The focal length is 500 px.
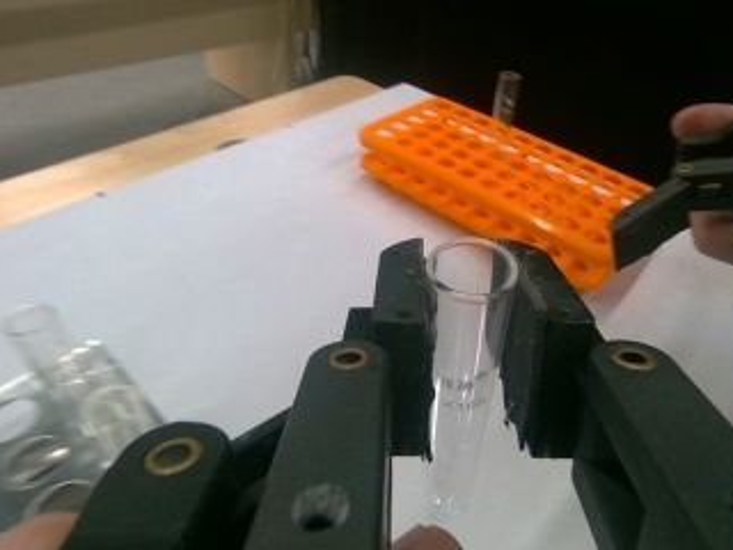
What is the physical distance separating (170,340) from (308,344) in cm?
8.3

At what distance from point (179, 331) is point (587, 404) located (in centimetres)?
28.7

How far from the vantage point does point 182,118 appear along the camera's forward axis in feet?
6.094

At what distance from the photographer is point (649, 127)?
92.8 centimetres

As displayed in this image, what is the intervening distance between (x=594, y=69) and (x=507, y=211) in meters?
0.796

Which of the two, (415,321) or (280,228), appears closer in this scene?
(415,321)

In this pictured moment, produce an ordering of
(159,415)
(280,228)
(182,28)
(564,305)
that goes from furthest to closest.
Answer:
(182,28) → (280,228) → (159,415) → (564,305)

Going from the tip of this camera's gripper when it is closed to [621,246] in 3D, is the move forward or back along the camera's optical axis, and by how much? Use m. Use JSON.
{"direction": "forward", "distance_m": 0.085}

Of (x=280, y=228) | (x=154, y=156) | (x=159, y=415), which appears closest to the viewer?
(x=159, y=415)

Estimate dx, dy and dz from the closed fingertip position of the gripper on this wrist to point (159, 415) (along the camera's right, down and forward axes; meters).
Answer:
(-0.130, 0.069, 0.162)

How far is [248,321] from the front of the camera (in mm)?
327

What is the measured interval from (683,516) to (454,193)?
358mm

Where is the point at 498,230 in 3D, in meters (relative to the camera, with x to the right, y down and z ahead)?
(0.105, -0.035, 0.386)

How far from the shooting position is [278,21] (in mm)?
1707

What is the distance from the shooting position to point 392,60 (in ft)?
4.474

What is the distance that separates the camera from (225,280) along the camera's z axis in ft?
1.165

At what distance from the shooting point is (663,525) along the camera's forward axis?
0.050m

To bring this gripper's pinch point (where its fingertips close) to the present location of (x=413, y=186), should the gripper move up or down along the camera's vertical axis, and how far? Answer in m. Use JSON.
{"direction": "up", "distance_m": 0.082}

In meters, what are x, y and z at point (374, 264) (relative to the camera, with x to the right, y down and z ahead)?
(0.007, -0.008, 0.377)

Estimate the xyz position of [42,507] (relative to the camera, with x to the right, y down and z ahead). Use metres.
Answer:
(-0.105, 0.076, 0.169)

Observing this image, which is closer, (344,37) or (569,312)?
(569,312)

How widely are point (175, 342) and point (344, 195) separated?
19.7 cm

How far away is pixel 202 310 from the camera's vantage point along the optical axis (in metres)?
0.332

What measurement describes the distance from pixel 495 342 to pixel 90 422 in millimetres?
167

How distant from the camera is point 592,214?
1.187 feet

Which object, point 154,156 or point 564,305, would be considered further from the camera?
point 154,156

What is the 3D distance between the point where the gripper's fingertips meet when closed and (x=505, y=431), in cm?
19.3
